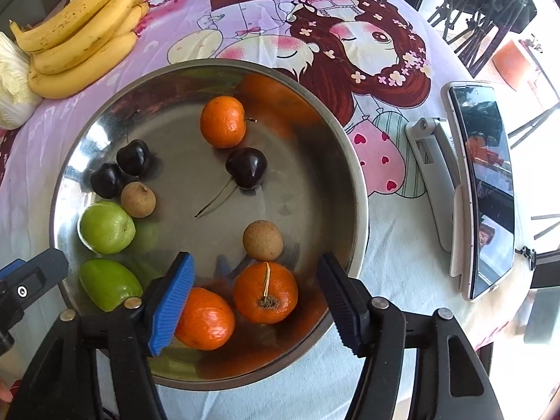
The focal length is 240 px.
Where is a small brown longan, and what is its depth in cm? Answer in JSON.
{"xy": [263, 242], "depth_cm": 13.3}
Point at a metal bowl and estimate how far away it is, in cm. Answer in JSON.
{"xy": [312, 190], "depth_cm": 15.6}
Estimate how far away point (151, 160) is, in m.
0.180
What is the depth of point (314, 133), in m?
0.150
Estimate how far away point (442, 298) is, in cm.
12.2
